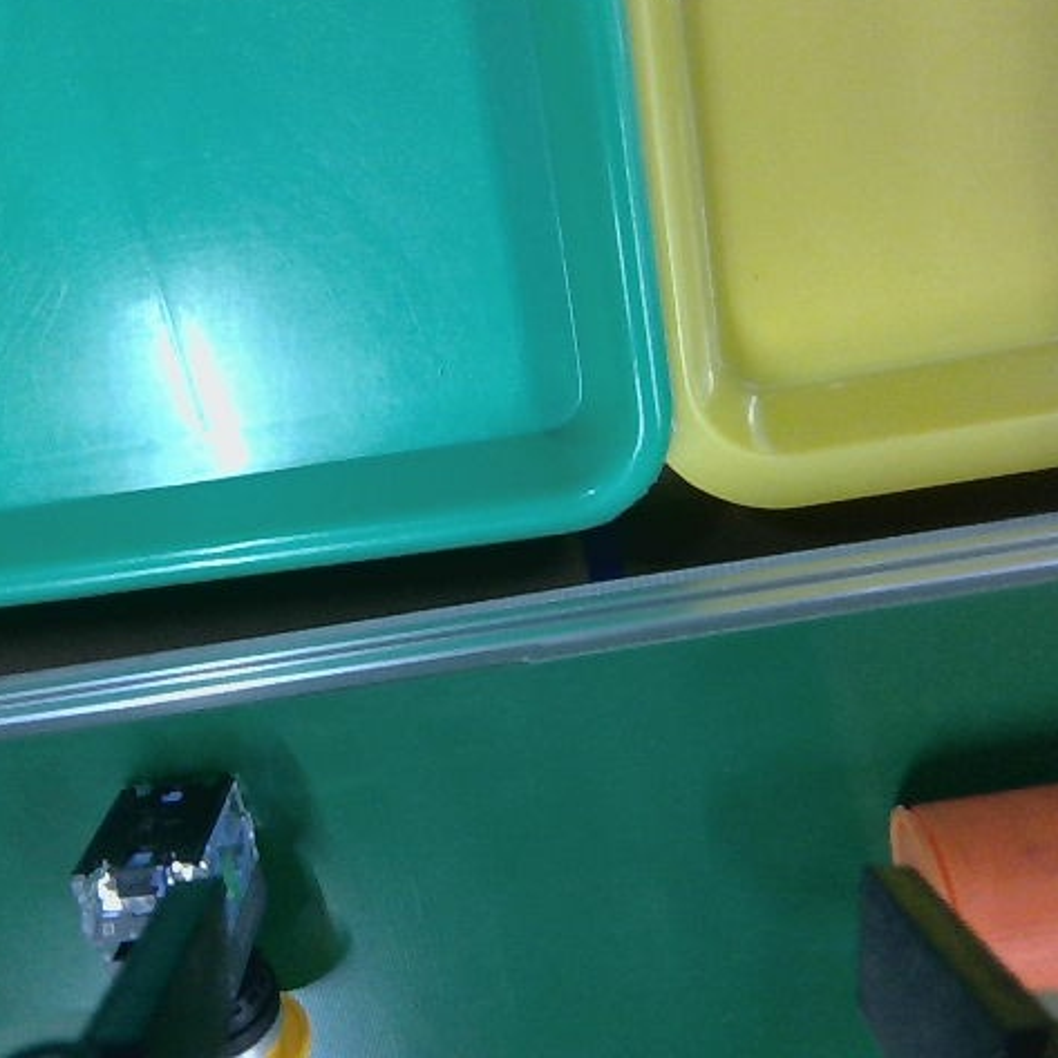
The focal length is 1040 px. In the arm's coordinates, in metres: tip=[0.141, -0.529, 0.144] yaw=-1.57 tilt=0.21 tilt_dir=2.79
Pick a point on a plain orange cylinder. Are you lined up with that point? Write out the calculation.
Plain orange cylinder: pixel (1052, 868)
Going straight down, the gripper lands at: (536, 666)
Error right in the picture ~ 0.107 m
Error up in the picture ~ -0.033 m
Picture right, in the arm's axes = (cos(yaw), sin(yaw)) = (cos(-1.57), sin(-1.57)) = (0.001, -1.000)
Picture up, in the arm's axes = (-sin(yaw), cos(yaw)) = (1.000, 0.001)
Move = error right * picture right + error up * picture up = 0.107 * (0.001, -1.000) + (-0.033) * (1.000, 0.001) = (-0.033, -0.107) m
Target = tip + move = (0.141, -0.529) + (-0.033, -0.107) = (0.108, -0.636) m
Distance to move = sqrt((-0.033)**2 + (-0.107)**2) = 0.112 m
Lined up (within 0.02 m)? 0.112 >= 0.02, so no
